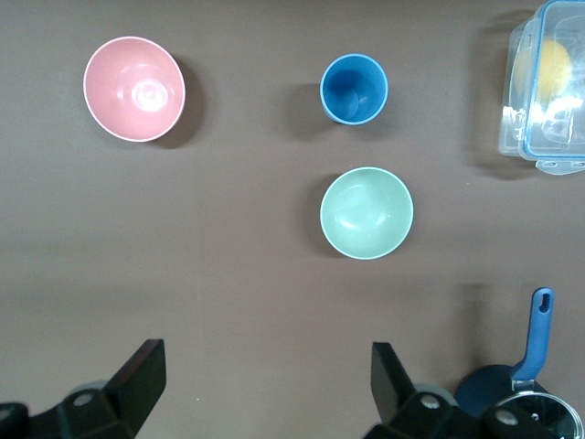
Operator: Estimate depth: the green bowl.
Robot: 56.1 centimetres
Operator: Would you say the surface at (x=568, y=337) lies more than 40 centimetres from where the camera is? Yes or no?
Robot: yes
